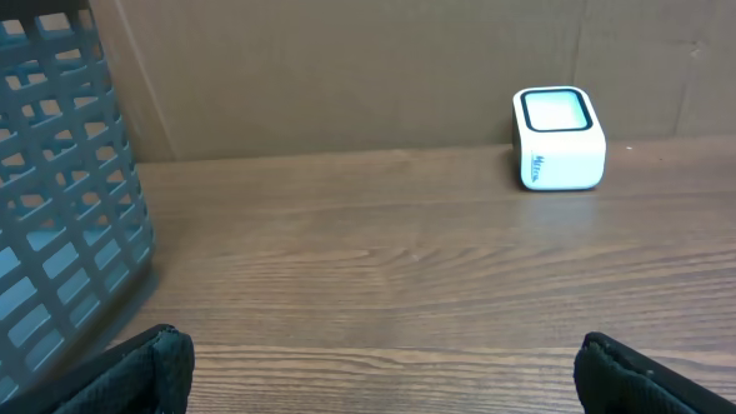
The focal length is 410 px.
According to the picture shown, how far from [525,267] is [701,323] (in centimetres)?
13.0

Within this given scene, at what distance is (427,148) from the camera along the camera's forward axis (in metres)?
0.624

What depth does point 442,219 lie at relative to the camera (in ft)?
1.455

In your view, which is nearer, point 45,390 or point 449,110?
point 45,390

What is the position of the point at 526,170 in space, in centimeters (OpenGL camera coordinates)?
(17.9, 4.1, -45.2)

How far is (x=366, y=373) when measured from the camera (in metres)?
0.287

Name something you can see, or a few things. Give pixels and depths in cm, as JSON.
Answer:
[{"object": "brown cardboard wall", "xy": [354, 68], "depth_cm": 58.2}]

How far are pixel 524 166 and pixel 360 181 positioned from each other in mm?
208

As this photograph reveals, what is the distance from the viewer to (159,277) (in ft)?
1.363

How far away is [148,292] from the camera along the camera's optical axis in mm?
396

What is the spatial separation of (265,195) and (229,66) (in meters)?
0.221

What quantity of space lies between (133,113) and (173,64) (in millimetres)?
127

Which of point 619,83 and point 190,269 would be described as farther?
point 619,83

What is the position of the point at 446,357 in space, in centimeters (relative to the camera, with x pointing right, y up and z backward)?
(5.7, -10.8, -29.1)

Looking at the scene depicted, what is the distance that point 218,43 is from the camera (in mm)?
597

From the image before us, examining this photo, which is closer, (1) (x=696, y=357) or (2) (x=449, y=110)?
(1) (x=696, y=357)

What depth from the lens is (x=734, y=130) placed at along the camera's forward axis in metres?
0.537

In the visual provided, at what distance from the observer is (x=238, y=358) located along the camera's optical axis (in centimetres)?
31.2
